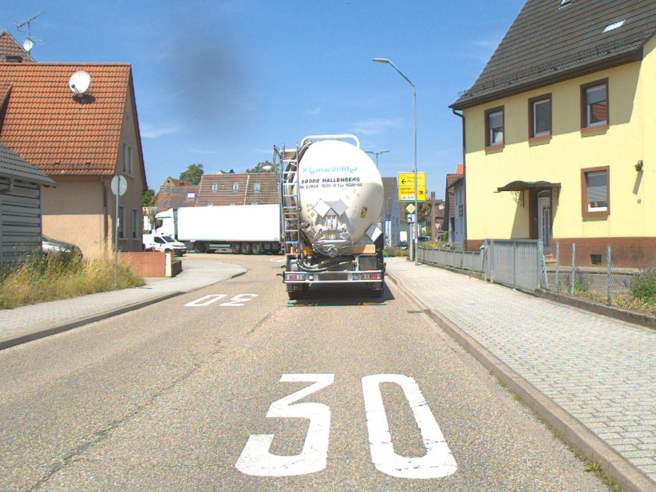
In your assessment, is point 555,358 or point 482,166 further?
point 482,166

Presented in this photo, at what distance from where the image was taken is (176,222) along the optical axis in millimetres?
72850

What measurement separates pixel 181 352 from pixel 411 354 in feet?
10.5

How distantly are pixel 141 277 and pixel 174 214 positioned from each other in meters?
46.5

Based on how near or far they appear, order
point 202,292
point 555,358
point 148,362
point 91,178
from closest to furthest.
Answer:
point 555,358
point 148,362
point 202,292
point 91,178

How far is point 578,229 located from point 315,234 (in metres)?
13.4

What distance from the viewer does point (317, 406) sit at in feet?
24.0

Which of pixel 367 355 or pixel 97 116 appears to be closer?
pixel 367 355

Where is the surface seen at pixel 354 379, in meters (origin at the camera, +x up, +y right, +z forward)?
(-1.41, 0.30, 8.75)

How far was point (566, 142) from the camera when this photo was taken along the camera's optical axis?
28.2 metres

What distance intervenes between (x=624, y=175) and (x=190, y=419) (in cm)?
2179

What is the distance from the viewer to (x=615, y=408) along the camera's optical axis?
6.40m

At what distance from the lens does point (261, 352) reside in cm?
1082

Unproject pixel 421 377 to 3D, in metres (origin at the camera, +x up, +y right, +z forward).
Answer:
(-1.40, 1.04, 8.79)

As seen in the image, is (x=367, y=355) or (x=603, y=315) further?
(x=603, y=315)

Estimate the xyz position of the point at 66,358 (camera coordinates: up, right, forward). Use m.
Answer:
(-1.41, -3.45, 10.49)

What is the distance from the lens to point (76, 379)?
8.79 m

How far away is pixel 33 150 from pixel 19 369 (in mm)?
24917

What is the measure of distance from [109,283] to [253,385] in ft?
52.1

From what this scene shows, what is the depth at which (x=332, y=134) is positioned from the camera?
18550mm

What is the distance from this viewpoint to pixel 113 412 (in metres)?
7.08

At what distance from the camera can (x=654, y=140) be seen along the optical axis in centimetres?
2458

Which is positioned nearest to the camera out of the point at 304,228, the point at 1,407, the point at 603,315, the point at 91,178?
the point at 1,407
